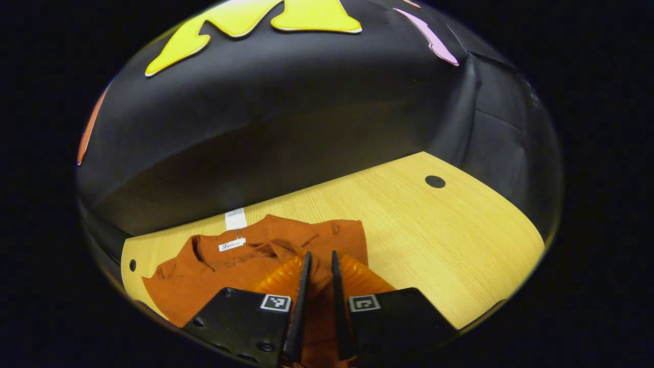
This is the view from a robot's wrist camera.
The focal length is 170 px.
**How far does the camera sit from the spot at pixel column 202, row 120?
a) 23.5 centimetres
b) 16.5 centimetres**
b

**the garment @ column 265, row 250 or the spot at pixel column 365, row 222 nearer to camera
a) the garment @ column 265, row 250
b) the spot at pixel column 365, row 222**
a

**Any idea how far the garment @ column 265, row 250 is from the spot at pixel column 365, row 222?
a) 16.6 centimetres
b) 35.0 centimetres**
a

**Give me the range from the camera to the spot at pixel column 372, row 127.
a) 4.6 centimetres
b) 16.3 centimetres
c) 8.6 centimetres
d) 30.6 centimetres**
d

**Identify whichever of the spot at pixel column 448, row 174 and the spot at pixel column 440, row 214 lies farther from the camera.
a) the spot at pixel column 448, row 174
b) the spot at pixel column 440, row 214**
a

